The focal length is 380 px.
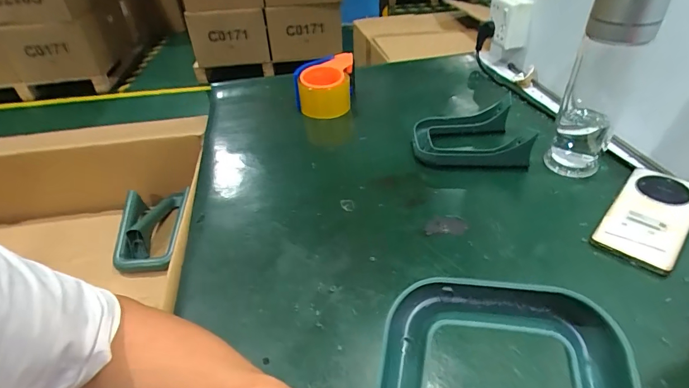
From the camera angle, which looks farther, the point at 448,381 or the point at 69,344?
the point at 448,381

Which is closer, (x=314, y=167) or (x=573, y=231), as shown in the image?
(x=573, y=231)

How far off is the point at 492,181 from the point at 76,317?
1.618 ft

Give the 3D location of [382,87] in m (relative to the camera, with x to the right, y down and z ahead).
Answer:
(0.081, -0.229, 0.823)

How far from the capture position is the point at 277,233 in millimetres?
477

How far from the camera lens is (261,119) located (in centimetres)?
71.2

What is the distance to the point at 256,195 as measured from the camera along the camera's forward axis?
537 millimetres

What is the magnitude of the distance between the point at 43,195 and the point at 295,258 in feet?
1.797

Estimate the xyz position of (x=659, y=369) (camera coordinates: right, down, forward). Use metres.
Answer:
(0.264, 0.147, 0.321)

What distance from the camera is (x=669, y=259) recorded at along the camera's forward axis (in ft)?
1.306

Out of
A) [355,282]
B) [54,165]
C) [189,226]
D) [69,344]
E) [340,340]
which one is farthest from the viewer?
[54,165]

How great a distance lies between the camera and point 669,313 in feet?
1.185

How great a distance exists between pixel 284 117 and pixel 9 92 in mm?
2272

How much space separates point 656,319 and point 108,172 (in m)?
0.801

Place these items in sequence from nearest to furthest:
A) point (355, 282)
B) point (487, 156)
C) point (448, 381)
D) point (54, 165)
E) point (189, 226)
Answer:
point (448, 381) → point (355, 282) → point (189, 226) → point (487, 156) → point (54, 165)

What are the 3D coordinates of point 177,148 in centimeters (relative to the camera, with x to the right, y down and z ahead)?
(-29.0, -7.8, 66.6)

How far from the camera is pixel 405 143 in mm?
661

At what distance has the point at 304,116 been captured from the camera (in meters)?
0.722

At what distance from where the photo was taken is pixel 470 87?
30.19 inches

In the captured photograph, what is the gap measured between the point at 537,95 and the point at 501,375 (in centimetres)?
58.1

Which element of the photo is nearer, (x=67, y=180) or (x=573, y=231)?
(x=573, y=231)

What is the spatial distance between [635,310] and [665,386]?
6.9 centimetres

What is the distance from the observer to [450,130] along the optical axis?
620mm
